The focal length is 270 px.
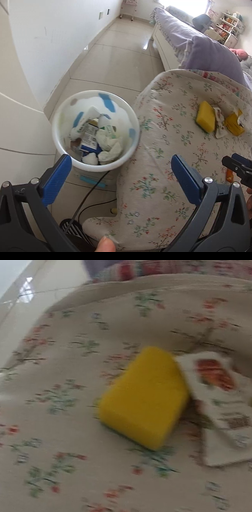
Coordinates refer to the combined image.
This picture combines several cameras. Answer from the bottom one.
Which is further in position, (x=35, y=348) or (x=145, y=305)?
(x=35, y=348)

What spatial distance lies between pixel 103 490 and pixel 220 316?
179 millimetres

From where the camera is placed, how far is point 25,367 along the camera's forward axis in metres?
0.286

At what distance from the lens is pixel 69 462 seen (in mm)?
208

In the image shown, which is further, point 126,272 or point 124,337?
point 124,337

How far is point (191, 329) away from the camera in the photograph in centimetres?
23.8

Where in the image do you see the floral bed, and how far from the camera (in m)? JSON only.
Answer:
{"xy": [73, 507], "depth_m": 0.182}

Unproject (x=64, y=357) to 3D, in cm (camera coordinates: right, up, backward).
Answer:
(-6.5, 3.2, -28.6)

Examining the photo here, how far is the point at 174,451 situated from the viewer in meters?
0.213

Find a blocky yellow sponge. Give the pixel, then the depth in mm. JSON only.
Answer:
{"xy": [144, 397], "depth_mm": 212}

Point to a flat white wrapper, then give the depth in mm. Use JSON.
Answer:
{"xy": [228, 403], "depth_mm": 219}

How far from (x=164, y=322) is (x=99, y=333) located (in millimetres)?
79

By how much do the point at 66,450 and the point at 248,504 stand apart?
0.158 m

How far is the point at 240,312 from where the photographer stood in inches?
8.49

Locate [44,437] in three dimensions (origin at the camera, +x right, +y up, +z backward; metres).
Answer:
(-0.072, -0.045, -0.226)

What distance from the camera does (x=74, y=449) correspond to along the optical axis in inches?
8.52

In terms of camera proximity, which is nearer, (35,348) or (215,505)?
(215,505)

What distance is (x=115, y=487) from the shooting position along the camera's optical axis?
0.192 metres

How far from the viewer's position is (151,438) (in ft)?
0.644

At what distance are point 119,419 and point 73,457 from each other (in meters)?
0.051
